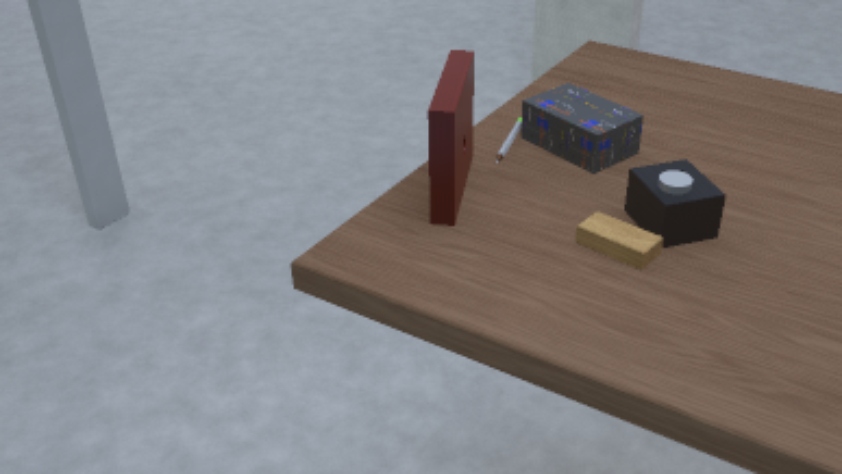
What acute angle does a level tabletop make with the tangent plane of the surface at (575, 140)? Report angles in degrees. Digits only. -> 89
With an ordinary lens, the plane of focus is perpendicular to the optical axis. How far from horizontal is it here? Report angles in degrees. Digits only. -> 57
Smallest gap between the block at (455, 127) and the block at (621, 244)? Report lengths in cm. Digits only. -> 11
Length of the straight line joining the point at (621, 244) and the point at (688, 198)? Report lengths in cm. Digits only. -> 7
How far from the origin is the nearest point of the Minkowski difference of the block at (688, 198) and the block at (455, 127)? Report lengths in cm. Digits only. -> 15
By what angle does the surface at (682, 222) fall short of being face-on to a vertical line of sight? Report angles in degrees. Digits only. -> 90
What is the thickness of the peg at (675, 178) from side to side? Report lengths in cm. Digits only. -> 3
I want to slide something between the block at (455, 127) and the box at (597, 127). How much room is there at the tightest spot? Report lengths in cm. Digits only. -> 6
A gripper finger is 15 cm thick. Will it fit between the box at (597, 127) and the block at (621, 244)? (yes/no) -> No
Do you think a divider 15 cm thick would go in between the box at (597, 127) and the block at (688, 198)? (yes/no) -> No
